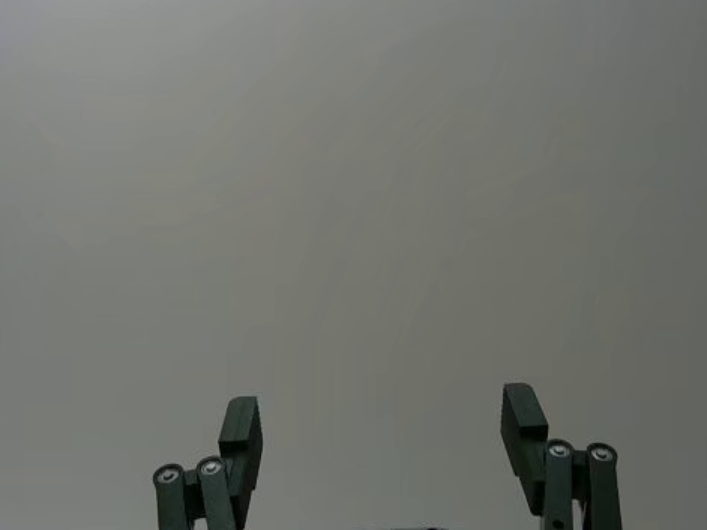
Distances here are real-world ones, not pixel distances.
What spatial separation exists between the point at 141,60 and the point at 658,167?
386mm

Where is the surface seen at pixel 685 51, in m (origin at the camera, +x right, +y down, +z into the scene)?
(0.173, -0.111, 0.296)

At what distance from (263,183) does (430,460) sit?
0.220 meters

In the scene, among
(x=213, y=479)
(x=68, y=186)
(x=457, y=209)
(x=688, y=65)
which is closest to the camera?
(x=213, y=479)

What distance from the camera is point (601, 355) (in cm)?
32.9

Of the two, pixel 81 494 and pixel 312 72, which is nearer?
pixel 312 72

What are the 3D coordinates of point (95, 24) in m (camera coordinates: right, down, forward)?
(-0.218, -0.203, 0.490)

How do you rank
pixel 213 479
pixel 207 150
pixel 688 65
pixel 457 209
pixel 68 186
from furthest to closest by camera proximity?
pixel 68 186 → pixel 207 150 → pixel 457 209 → pixel 688 65 → pixel 213 479

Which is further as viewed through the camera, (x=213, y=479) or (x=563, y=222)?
(x=563, y=222)

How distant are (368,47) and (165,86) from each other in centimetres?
17.6

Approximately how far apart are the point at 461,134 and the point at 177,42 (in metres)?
0.242

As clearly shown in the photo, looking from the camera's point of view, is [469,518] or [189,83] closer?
[469,518]

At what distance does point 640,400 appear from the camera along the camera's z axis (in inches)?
12.65

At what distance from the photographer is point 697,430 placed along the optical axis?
309 mm

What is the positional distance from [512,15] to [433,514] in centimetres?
31.1

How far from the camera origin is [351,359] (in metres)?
0.403

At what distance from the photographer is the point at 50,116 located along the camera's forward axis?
52.1cm

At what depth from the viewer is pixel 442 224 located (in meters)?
0.367

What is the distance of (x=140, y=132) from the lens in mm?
474

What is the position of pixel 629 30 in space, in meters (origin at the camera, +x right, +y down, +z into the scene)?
(0.149, -0.126, 0.307)

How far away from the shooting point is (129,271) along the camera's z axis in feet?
1.617

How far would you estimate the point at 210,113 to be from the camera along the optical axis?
44.1 centimetres

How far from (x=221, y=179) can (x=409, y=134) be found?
153 millimetres
